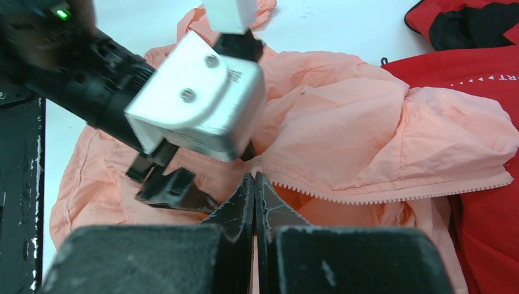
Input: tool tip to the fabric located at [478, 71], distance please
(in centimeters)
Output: 30.5
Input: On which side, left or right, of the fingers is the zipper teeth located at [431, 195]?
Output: right
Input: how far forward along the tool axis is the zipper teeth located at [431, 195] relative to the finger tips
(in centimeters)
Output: 1.3
